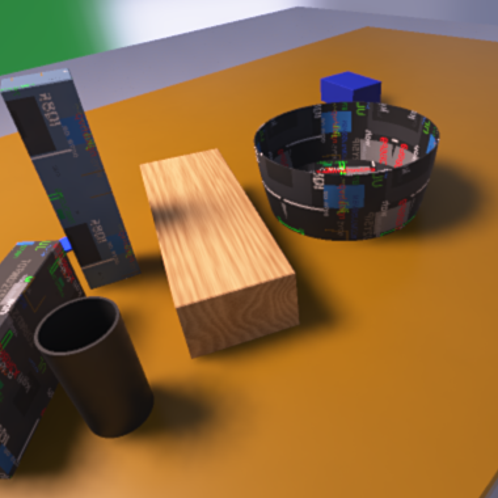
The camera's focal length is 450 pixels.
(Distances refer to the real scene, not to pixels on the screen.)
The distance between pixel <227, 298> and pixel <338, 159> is 12.0 inches.
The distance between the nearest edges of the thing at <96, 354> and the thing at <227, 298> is 1.3 inches.
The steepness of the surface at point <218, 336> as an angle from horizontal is 90°.
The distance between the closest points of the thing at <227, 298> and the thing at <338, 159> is 1.0 inches.
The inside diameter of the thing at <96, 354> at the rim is 1.6 inches.
